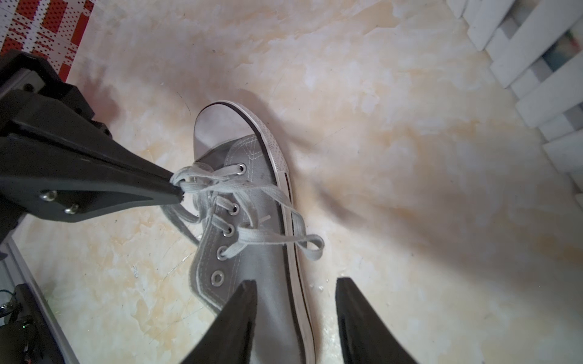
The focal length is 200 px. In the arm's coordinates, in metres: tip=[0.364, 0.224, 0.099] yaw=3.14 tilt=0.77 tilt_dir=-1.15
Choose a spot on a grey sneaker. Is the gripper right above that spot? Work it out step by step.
Grey sneaker: at (268, 238)
Going straight down, the gripper lands at: (332, 265)
Offset right in the picture ≈ -0.040 m
Offset up in the picture ≈ 0.021 m
Picture right, in the arm's axes = (cos(yaw), sin(yaw)) = (cos(3.14), sin(3.14)) = (-1.000, 0.002)
Picture up, in the arm's axes = (-sin(yaw), cos(yaw)) = (-0.002, -1.000)
Move = offset right × picture right + offset up × picture up = -0.040 × (-1.000, 0.002) + 0.021 × (-0.002, -1.000) = (0.040, -0.021) m
New position = tip + move = (0.364, 0.224) + (0.040, -0.021) = (0.404, 0.203) m
Distance to move = √(0.040² + (-0.021)²) = 0.045 m
Lined up (within 0.02 m)? 0.045 ≥ 0.02, so no
